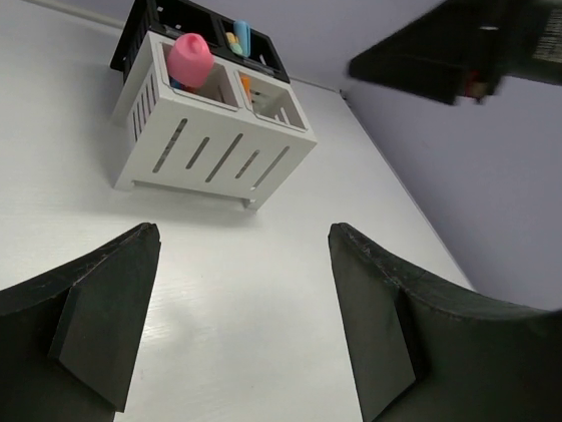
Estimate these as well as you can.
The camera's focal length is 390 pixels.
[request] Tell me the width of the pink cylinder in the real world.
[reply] 4.2 cm
